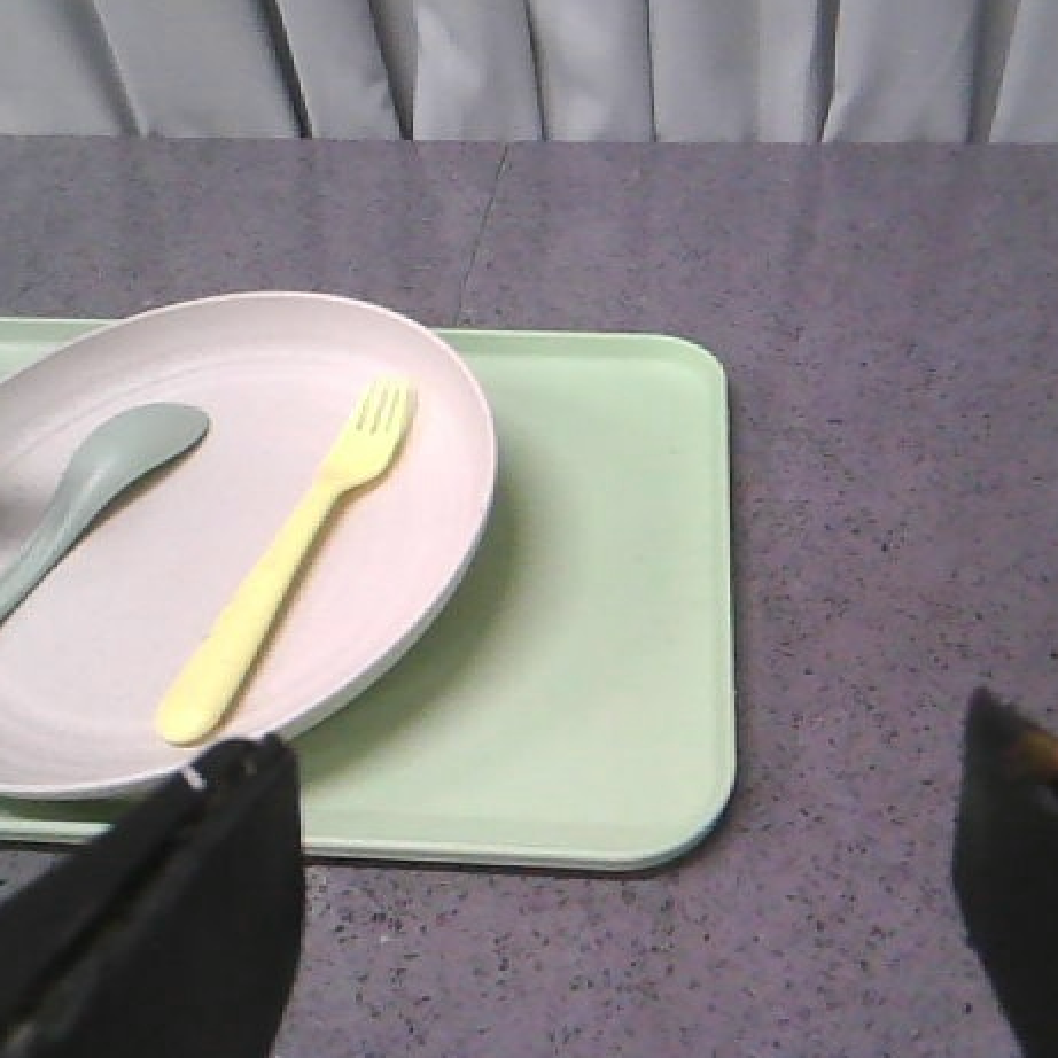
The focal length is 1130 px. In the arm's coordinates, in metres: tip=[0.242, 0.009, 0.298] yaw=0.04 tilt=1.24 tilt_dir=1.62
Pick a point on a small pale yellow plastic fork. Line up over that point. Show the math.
Small pale yellow plastic fork: at (292, 565)
Where the gripper would land: below the picture
Gap right in the picture ≈ -0.124 m
Gap up in the picture ≈ 0.232 m
Picture right, in the arm's axes = (cos(yaw), sin(yaw)) = (cos(0.04), sin(0.04)) = (0.999, 0.040)
Picture up, in the arm's axes = (-sin(yaw), cos(yaw)) = (-0.040, 0.999)
Move = gap right · picture right + gap up · picture up = -0.124 · (0.999, 0.040) + 0.232 · (-0.040, 0.999) = (-0.133, 0.227) m
Goal = tip + move = (0.242, 0.009) + (-0.133, 0.227) = (0.109, 0.236) m
Distance to move = √((-0.133)² + 0.227²) = 0.263 m
Already lined up (within 0.02 m)? 0.263 ≥ 0.02, so no
